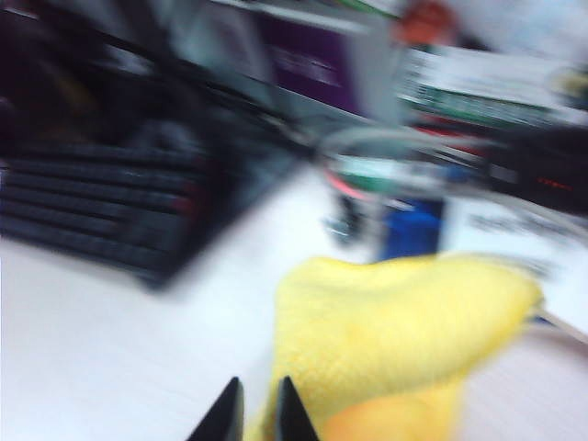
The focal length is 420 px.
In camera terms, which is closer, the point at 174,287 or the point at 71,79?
the point at 174,287

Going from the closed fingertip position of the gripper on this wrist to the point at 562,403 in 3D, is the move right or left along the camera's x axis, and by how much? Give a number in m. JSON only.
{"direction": "right", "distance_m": 0.174}

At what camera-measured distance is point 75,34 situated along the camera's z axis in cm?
60.9

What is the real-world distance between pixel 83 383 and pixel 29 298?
0.481 ft

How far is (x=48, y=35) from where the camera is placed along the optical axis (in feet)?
1.957

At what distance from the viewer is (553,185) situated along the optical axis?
0.289 metres

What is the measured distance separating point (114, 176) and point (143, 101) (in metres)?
0.176

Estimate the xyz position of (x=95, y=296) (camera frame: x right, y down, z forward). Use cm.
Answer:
(-21.2, 8.0, 43.5)

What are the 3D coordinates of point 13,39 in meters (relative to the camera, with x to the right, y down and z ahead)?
(-0.399, -0.250, 0.581)

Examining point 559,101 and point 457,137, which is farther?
point 457,137

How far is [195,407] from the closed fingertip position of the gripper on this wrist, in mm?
275

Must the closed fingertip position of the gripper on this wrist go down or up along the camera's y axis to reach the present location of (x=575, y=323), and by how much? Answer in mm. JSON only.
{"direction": "down", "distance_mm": 26}

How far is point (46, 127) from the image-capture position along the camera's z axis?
0.580 meters

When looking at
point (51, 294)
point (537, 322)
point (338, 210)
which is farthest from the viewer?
point (51, 294)

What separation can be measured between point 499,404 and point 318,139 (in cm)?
27.7

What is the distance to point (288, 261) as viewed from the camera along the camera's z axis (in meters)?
0.384

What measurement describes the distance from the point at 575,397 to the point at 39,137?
646mm

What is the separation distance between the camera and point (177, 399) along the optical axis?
344mm

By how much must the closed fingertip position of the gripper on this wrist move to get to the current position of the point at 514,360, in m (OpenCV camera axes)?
(0.155, 0.058, 0.188)

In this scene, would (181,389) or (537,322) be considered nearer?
(537,322)

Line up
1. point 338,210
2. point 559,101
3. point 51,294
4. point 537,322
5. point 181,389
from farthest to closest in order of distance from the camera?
point 51,294 > point 338,210 > point 181,389 > point 559,101 > point 537,322

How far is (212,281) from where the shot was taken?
39.9 cm

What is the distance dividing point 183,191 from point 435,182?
233 millimetres

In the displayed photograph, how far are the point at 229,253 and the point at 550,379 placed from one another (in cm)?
28.0

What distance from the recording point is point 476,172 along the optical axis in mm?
335

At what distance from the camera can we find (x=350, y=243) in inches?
14.69

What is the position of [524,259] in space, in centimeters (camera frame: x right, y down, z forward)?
(15.7, 2.8, 29.4)
